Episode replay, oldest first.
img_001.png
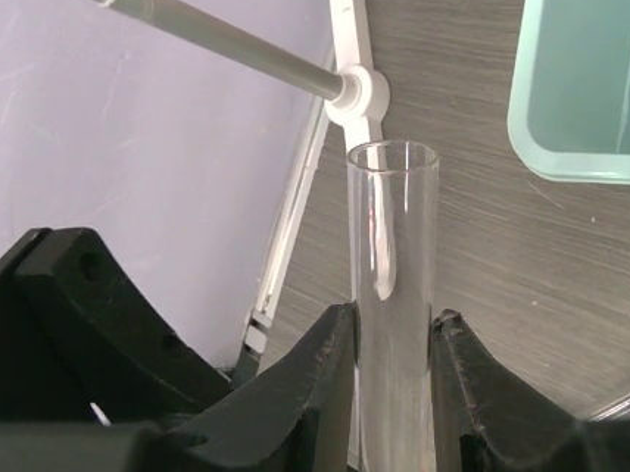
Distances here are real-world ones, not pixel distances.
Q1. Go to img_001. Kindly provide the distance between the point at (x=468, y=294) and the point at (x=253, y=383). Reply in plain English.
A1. About 41 cm.

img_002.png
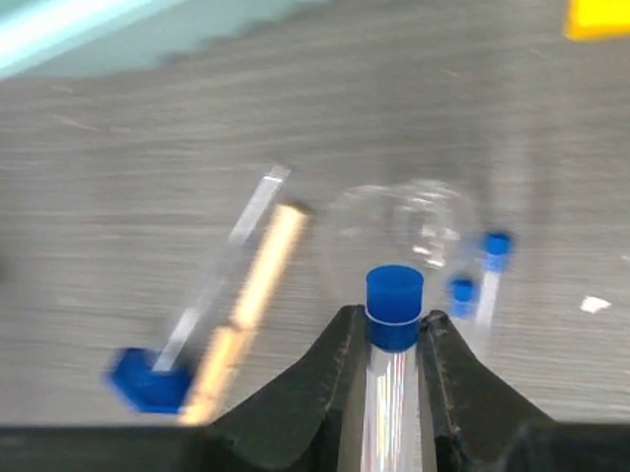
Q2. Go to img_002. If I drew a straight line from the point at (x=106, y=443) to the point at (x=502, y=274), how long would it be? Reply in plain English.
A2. Somewhere around 29 cm.

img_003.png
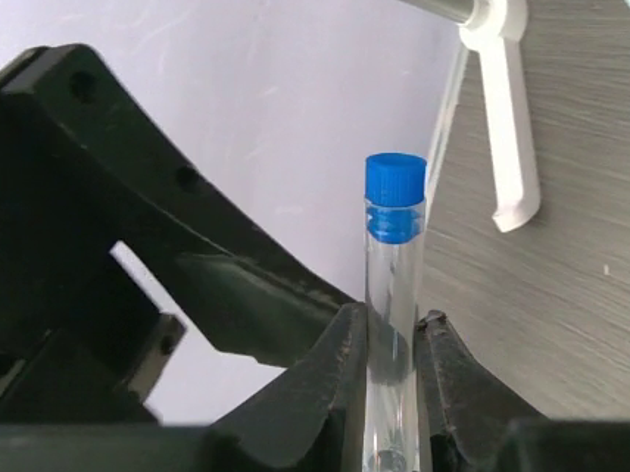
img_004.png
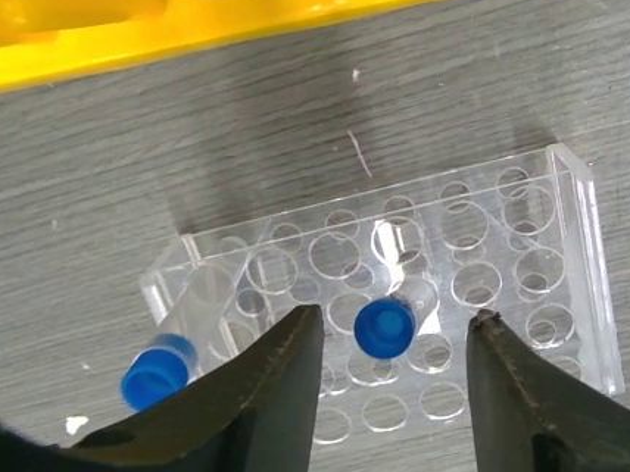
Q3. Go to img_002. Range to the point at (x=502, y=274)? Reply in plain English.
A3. Approximately 31 cm.

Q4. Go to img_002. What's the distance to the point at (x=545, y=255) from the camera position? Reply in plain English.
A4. The camera is 30 cm from the point at (x=545, y=255).

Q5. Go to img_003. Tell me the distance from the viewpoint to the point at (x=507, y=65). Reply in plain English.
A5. I'd say 50 cm.

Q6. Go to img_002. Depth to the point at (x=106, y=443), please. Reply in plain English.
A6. Approximately 4 cm.

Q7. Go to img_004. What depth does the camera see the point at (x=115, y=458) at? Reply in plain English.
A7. Looks like 7 cm.

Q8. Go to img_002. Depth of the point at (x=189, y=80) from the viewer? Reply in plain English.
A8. Estimated at 39 cm.

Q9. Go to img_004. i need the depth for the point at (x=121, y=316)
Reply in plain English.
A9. Roughly 24 cm from the viewpoint.

